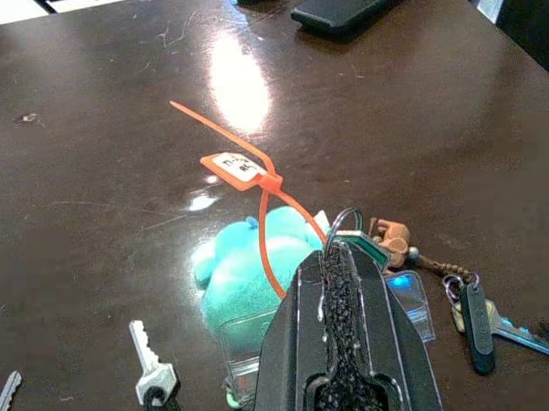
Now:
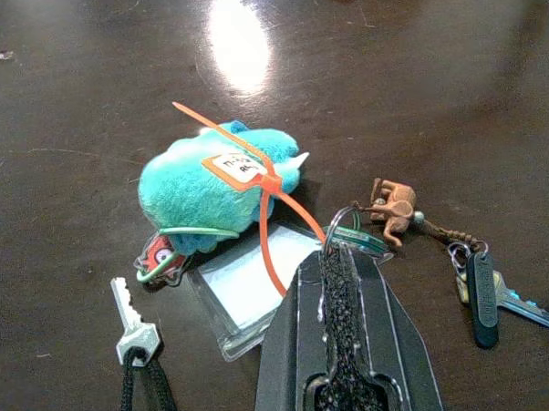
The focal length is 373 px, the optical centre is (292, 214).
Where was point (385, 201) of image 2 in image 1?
[381, 239]
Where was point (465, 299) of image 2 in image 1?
[461, 328]
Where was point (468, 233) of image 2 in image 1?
[460, 266]
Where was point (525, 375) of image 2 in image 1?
[523, 401]
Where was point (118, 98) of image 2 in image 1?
[131, 152]
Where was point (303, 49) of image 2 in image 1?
[300, 100]
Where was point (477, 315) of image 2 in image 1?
[473, 343]
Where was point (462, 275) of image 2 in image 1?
[457, 306]
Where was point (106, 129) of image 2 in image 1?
[121, 181]
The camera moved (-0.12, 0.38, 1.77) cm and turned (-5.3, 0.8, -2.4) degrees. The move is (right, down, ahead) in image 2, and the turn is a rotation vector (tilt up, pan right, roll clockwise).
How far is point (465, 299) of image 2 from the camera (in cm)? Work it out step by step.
Match in image 1: (461, 328)
Lens distortion: small
Without the rotation = (461, 328) rotated by (5.3, -0.8, 2.4) degrees = (447, 297)
Shift in x = 447 - 465 = -18 px
Pixels from centre = 447 - 292 = 155 px
Depth = (focal length * move right - pixels from centre * move ahead) / shift = (373 * (-0.12) - 155 * 1.77) / (-18) = (-44.76 - 274.35) / (-18) = -319.11 / (-18) = 17.7 cm
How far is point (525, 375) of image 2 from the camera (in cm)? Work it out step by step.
Match in image 1: (523, 401)
Lens distortion: small
Without the rotation = (523, 401) rotated by (5.3, -0.8, 2.4) degrees = (500, 367)
Shift in x = 500 - 525 = -25 px
Pixels from centre = 500 - 292 = 208 px
Depth = (focal length * move right - pixels from centre * move ahead) / shift = (373 * (-0.12) - 208 * 1.77) / (-25) = (-44.76 - 368.16) / (-25) = -412.92 / (-25) = 16.5 cm
